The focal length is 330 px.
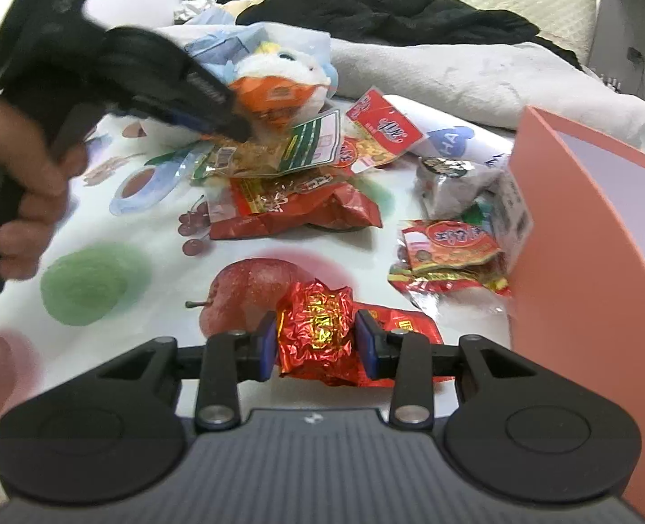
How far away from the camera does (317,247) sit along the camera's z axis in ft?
0.839

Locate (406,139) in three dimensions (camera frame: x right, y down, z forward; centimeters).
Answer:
(8.9, -12.7, 32.5)

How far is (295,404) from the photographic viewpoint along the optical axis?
0.169 meters

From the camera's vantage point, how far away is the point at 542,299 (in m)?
0.166

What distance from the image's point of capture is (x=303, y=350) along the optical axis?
12.8cm

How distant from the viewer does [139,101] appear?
14.4 centimetres

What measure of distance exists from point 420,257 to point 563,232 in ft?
0.358

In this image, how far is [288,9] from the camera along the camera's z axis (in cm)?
55.4

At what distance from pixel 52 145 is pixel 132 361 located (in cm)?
12.1

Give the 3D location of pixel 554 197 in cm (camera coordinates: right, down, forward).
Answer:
(14.3, -3.7, 16.6)

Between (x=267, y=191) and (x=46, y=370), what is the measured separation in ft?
0.750

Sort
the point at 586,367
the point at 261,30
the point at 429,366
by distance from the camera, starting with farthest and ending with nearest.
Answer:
the point at 261,30 > the point at 586,367 > the point at 429,366

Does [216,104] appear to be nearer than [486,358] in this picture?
No

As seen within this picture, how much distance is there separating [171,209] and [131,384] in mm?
250

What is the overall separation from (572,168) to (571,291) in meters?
0.069

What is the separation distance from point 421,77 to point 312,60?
0.175m

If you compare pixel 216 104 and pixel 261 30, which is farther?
pixel 261 30

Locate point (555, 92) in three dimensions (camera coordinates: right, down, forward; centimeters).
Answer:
(39.6, -27.4, 40.2)

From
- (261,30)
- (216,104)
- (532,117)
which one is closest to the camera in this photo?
(216,104)

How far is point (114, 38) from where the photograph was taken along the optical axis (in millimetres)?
100

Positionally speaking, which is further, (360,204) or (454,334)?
(360,204)

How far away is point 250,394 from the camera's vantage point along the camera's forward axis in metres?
0.171

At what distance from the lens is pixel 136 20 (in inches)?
42.17
